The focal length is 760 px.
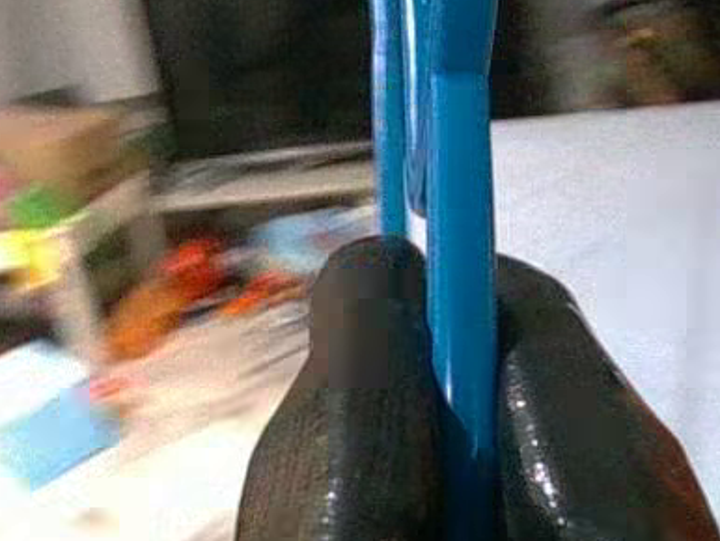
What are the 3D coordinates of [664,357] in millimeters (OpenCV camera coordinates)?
(147, 42, 362)

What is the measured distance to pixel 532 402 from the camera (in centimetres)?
6.3

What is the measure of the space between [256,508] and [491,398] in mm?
22

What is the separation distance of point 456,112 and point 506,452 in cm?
3.1

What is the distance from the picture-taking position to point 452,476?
2.60 inches

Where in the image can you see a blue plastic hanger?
[444,71]

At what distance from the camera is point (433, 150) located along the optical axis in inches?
2.83

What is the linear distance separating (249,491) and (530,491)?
0.023m

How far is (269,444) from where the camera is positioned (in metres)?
0.065

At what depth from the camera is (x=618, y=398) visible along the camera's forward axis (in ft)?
0.211

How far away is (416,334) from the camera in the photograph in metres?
0.070

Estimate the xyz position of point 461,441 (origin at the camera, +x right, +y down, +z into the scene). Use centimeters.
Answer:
(0.9, 1.5, 6.6)

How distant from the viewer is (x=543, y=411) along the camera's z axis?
6.2 cm

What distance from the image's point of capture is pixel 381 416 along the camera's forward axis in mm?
61

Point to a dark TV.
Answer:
(295, 32)
